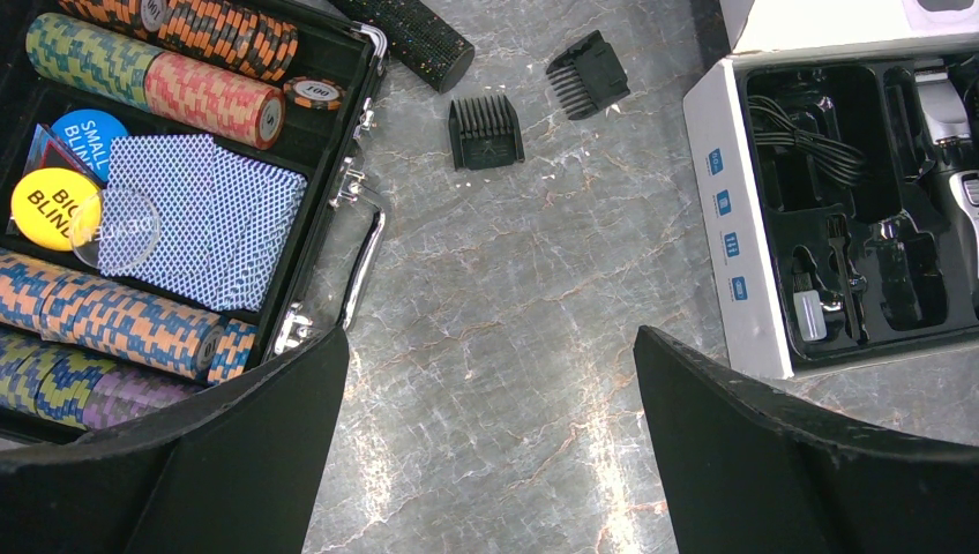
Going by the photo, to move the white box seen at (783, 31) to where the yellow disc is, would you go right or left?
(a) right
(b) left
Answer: b
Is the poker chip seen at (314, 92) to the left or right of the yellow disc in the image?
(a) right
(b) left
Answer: a
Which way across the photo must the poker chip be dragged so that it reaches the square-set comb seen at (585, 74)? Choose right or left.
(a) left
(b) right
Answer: b
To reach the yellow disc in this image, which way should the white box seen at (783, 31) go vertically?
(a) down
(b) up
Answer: a
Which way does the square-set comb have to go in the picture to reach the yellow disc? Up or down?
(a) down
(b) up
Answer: a
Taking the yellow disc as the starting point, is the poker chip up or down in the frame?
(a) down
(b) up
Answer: b
